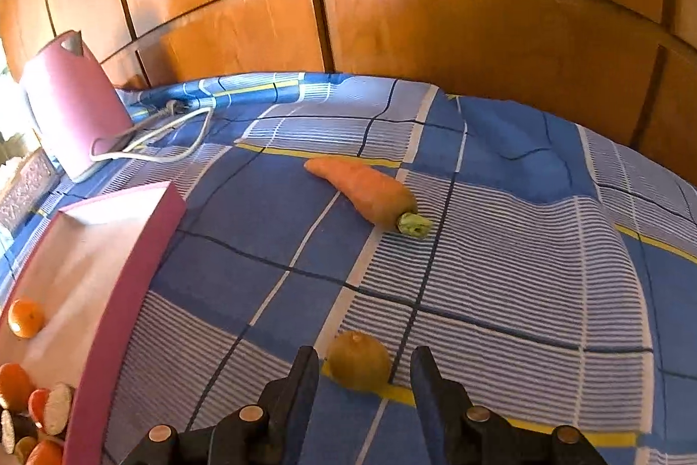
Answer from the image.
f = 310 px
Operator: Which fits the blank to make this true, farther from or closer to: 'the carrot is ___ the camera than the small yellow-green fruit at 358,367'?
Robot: Farther from.
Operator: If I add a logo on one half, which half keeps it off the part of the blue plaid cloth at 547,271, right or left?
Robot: Left.
